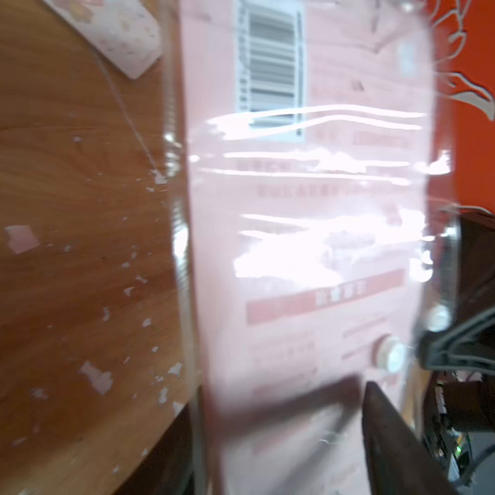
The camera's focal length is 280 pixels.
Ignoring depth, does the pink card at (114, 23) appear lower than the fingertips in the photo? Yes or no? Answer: No.
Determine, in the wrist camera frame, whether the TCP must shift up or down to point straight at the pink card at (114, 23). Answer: up
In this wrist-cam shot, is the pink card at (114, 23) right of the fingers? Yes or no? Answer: No.
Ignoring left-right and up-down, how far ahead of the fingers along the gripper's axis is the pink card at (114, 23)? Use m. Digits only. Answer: 0.236
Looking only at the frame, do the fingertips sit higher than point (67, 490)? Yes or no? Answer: Yes.
